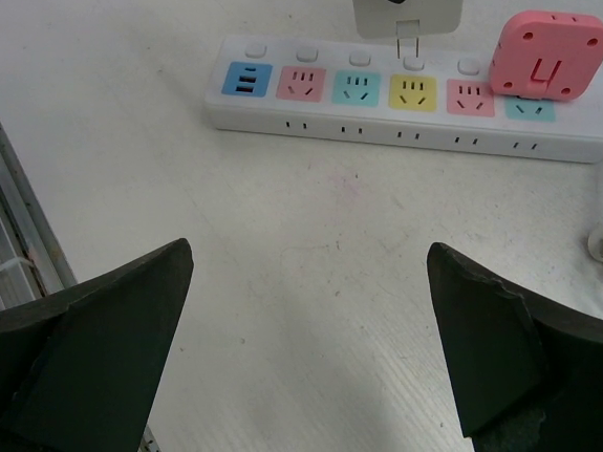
Query: Taking x as the pixel column, increasing rightward, which object would argmin over x return: the pink plug or the power strip?
Result: the power strip
Query: If a cover slid in from the right edge of the image, would the pink plug be hidden before or after the power strip?
Result: before
